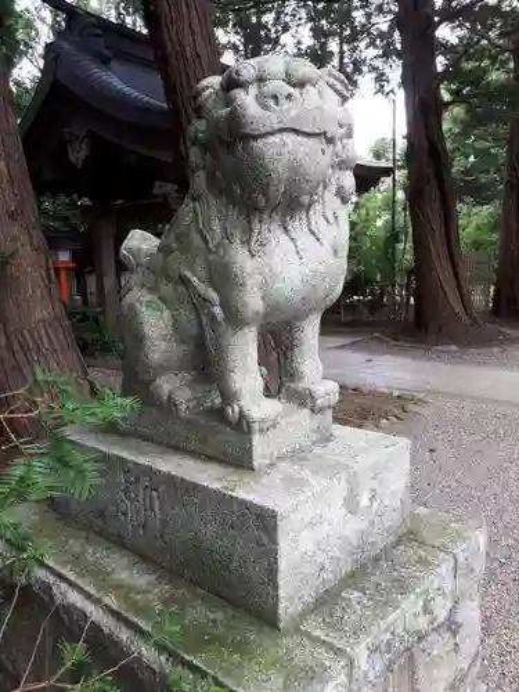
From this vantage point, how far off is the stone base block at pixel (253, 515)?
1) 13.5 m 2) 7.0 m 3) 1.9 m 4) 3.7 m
3)
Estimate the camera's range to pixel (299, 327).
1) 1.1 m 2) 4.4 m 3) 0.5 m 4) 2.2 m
4)
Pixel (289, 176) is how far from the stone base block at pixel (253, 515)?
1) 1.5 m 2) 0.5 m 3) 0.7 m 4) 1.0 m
3)
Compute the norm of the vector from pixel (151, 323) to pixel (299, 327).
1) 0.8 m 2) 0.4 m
2)
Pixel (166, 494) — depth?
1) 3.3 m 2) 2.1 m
2)
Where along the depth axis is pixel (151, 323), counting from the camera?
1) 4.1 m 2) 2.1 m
2)
